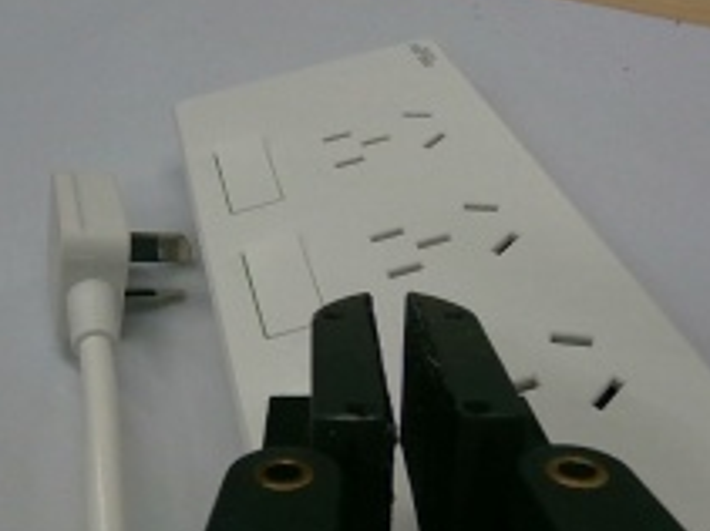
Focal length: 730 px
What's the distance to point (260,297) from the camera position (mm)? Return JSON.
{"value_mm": 160}
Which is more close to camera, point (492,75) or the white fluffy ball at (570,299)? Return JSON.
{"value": null}
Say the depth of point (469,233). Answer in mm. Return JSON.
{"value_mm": 168}
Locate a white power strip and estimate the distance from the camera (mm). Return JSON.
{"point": [489, 210], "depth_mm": 173}
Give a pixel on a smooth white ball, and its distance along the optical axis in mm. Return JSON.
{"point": null, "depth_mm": null}
